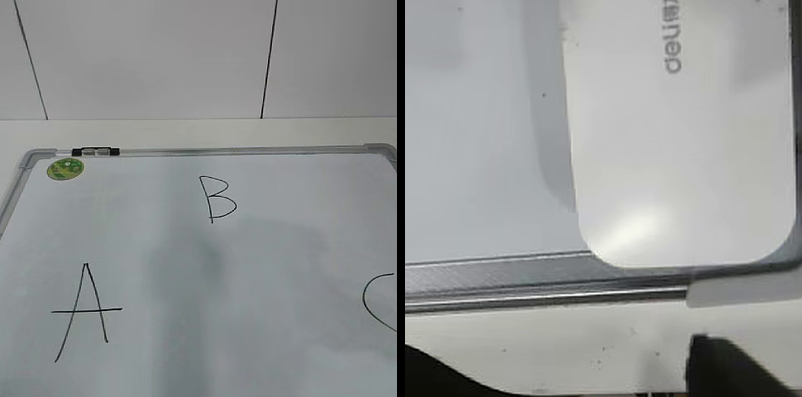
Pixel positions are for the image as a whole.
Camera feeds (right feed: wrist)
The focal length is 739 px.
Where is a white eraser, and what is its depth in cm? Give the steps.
Pixel: (680, 82)
Edge pixels: (566, 85), (794, 76)
Span in the image = √((794 - 566)² + (85 - 76)²) = 228 px
Physical span ≈ 6.1 cm
Depth = focal length · physical span / span in the image = 739 · 6.1 / 228 = 19.8 cm
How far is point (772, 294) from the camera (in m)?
0.228
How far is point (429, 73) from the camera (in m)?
0.251
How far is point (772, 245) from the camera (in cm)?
20.8
